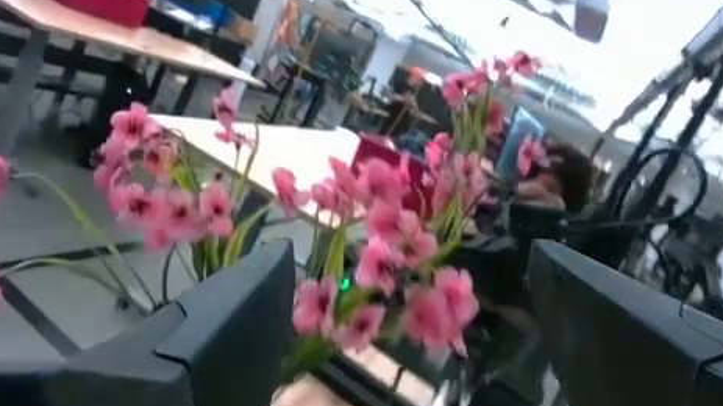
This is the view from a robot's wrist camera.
Operator: What's the distance to point (317, 166) from the camera position in m? No need to be exact.
Robot: About 2.2 m
Operator: What's the distance to point (74, 158) from the camera position in m? No need to be exact.
Robot: About 3.2 m
Operator: What's the distance to point (50, 338) from the camera position in m? No need to be exact.
Robot: About 1.8 m
Operator: What's the distance to point (141, 289) from the camera position in m? No need to be exact.
Robot: About 2.3 m
Operator: What's the distance to point (172, 27) from the camera position in m? No need to be exact.
Robot: About 3.8 m
